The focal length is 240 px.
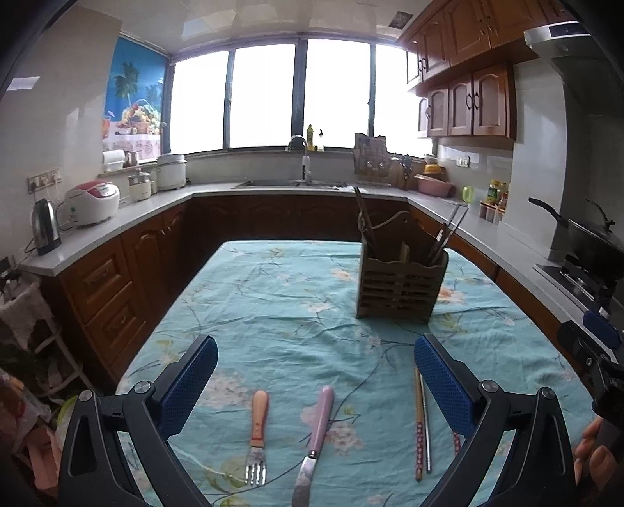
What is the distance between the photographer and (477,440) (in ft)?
0.134

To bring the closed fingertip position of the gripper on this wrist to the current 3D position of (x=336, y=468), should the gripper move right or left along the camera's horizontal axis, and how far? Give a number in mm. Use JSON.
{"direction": "right", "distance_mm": 22}

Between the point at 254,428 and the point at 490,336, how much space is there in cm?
42.5

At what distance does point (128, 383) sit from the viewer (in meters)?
0.236

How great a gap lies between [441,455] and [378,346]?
0.197 metres

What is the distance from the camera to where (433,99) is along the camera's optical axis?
4.273ft

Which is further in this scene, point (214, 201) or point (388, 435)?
point (214, 201)

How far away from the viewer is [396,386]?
28.3cm

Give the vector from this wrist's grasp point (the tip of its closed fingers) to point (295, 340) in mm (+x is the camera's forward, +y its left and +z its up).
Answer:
(232, 30, -79)

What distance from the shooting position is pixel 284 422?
0.769 feet

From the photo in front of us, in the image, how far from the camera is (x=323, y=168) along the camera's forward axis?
6.101 feet

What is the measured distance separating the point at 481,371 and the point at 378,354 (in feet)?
0.580

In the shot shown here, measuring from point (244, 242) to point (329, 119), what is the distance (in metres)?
1.675

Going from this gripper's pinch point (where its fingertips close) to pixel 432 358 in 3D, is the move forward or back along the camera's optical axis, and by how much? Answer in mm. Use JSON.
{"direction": "back", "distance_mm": 40}

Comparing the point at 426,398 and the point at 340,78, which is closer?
the point at 426,398

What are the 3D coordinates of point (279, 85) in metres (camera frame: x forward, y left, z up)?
(1.673, 0.317, 1.617)

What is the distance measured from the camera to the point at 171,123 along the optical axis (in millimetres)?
1745

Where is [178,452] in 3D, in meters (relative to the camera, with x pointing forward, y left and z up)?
(0.173, 0.152, -0.205)

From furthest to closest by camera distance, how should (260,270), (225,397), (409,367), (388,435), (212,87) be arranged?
(212,87), (260,270), (409,367), (225,397), (388,435)

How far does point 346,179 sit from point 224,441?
1.961 metres

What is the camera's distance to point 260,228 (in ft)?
4.961

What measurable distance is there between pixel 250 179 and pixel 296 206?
737 mm

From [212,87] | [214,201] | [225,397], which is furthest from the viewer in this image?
[212,87]

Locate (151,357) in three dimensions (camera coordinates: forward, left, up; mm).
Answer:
(292, 254, -140)

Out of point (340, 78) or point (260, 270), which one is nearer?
point (260, 270)

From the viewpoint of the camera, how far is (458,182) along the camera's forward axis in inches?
63.31

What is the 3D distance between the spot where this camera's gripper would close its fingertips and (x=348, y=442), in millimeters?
182
